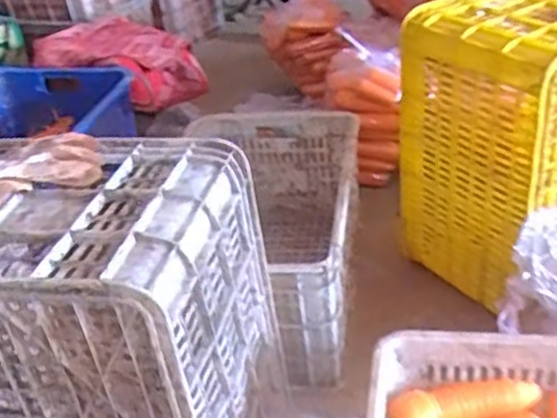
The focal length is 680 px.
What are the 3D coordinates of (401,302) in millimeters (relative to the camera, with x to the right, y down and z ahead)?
(255, 194, 1402)

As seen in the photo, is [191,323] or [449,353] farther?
[449,353]

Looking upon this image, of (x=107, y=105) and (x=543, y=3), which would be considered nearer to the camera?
(x=543, y=3)

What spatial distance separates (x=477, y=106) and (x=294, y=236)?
22.29 inches

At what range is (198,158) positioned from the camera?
0.783 meters

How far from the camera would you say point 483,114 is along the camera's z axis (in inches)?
41.76

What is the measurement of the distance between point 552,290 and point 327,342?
0.352 m

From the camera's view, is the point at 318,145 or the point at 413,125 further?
the point at 318,145

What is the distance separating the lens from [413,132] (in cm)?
122.7

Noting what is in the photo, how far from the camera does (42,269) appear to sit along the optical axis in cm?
63.2

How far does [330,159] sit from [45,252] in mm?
867

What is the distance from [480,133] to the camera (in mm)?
1078

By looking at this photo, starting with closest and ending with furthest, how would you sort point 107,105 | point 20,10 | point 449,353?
point 449,353 → point 107,105 → point 20,10

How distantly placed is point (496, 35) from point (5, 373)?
81.1 centimetres

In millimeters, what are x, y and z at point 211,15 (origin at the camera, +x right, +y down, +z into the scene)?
(-250, -722, 2538)

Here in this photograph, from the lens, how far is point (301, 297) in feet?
3.365

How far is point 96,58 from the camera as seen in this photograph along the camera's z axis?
1.763 meters

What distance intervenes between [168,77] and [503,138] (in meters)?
1.020

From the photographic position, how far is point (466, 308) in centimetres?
132.1

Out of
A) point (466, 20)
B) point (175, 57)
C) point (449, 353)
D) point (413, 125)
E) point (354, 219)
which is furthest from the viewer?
point (175, 57)

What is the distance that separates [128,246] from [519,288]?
2.145 ft

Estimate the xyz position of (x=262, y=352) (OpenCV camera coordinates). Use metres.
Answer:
(-0.021, 0.191, 0.912)

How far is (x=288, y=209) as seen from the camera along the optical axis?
1533mm
